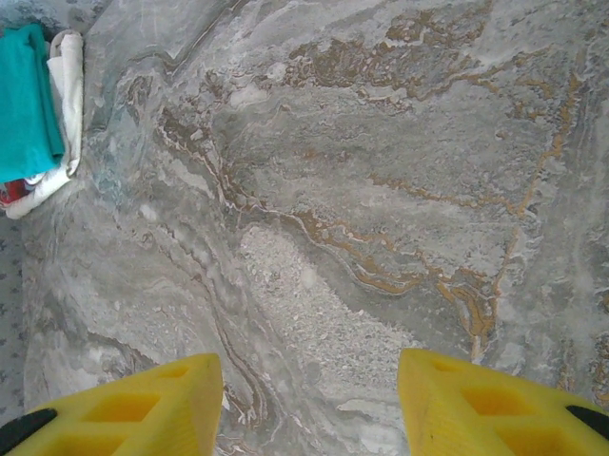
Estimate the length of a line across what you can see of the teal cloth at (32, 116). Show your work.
True size ~ 19.2 cm
Edge pixels: (32, 25), (32, 175)
Size in the image = 175 - 25 = 150 px
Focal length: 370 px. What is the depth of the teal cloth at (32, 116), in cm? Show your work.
Distance from the camera = focal length * true size / size in the image = 370 * 19.2 / 150 = 47.4 cm
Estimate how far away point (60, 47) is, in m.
0.45
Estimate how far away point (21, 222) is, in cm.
62.6
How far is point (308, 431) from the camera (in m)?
0.22
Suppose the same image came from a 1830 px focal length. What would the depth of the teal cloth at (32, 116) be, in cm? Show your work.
Distance from the camera = focal length * true size / size in the image = 1830 * 19.2 / 150 = 234.2 cm
